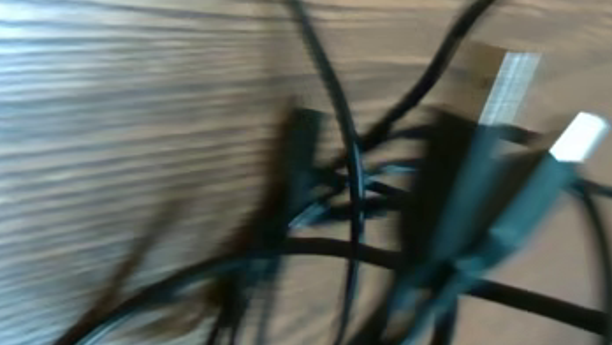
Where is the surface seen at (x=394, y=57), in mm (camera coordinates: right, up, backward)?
(35, 44, -225)

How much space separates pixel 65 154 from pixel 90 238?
0.03 m

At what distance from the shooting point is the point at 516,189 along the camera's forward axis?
0.12 m

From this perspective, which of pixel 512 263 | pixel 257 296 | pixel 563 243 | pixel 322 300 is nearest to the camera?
pixel 257 296

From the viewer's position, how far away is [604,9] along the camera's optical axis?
321mm

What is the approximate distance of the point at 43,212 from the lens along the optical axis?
15.7 centimetres

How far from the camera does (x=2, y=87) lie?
0.15 meters

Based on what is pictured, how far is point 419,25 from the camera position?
0.23 metres

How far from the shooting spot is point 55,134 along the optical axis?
0.510 feet

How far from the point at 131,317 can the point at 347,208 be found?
87 mm

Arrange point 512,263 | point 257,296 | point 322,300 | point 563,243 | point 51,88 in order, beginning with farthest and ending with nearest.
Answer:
point 563,243 > point 512,263 > point 322,300 > point 257,296 > point 51,88

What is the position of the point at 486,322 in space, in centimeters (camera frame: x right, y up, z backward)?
(10.3, -8.6, -31.4)

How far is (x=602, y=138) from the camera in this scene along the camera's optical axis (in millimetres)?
354

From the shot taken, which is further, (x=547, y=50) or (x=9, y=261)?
(x=547, y=50)

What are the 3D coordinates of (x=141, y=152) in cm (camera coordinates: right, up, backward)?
(-4.7, 0.5, -17.1)

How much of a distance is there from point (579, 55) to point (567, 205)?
9.2cm

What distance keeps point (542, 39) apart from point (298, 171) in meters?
0.16

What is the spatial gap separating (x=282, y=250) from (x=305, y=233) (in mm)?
13

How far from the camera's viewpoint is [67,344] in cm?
16.8

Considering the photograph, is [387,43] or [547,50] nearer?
[387,43]

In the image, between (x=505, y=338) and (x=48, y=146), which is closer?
(x=48, y=146)

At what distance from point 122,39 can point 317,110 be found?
71mm

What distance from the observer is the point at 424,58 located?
0.774 feet
